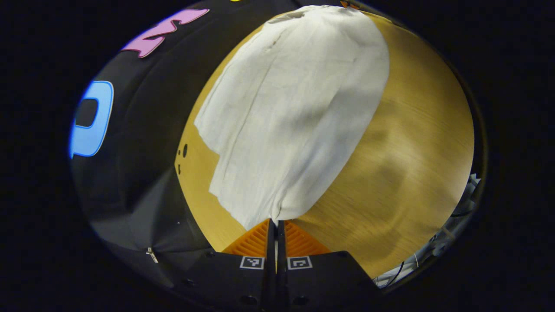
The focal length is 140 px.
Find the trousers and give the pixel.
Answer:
(295, 112)

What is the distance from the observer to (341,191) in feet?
0.400

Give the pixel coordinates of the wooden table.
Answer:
(412, 143)

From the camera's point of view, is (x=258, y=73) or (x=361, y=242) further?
(x=258, y=73)

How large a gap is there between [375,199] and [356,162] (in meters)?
0.046

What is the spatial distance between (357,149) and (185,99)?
1.975ft

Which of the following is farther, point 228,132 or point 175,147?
point 175,147

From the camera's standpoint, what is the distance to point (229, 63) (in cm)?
32.2

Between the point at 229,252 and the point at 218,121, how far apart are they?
29.3 cm

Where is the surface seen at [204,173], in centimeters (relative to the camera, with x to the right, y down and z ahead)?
(-17.8, 4.0, 30.4)

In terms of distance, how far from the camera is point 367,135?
0.373 ft

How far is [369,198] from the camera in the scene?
10.3 centimetres

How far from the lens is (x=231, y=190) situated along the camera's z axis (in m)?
0.225

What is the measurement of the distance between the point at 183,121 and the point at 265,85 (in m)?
0.466

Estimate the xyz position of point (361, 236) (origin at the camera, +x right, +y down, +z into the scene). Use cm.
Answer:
(8.3, 8.6, 9.7)

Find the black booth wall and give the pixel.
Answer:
(138, 143)

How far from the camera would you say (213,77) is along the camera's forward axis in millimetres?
410

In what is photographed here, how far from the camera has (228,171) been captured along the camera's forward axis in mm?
236

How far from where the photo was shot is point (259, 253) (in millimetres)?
75
